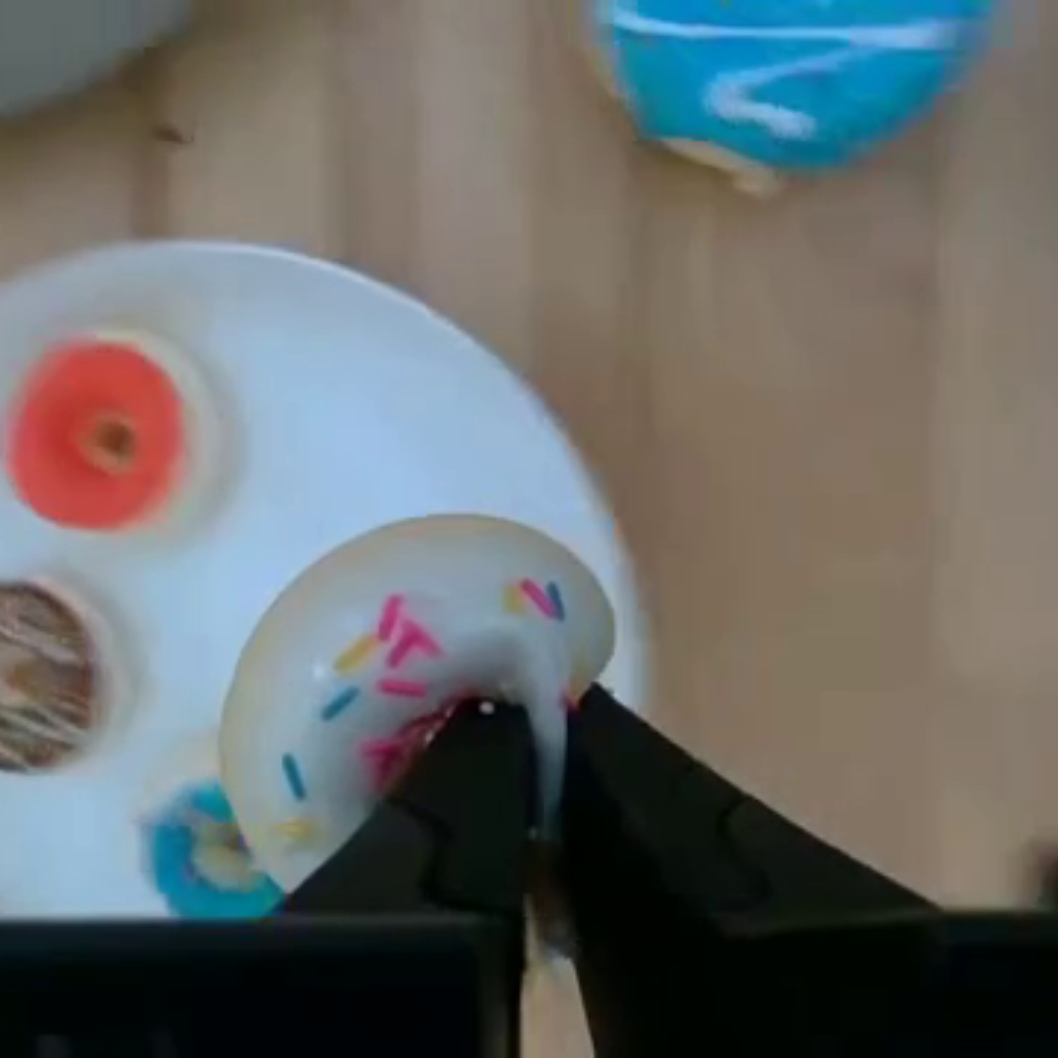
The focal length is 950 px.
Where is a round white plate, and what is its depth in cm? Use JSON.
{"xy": [383, 424], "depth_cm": 22.7}
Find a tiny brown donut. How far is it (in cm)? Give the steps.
Location: (19, 680)
Edges: (17, 583), (17, 771)
Apparent size = 771 - 583 = 188 px
Actual size: about 4.5 cm
Depth = focal length * actual size / apparent size = 950 * 4.5 / 188 = 22.7 cm
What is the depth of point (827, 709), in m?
0.243
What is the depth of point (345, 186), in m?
0.239
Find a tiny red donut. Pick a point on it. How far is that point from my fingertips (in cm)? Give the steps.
Where the fingertips would meet: pixel (522, 705), depth: about 11.0 cm
Tiny red donut: pixel (95, 421), depth: about 21.5 cm
Forward = object depth - fingertip depth = 21.5 - 11.0 = 10.5 cm
Right of the fingertips: about -8.7 cm
Down from the fingertips: about -4.6 cm
Distance = sqrt(forward^2 + right^2 + down^2) = sqrt(10.5^2 + (-8.7)^2 + (-4.6)^2) = 14.4 cm
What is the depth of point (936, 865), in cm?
24.4
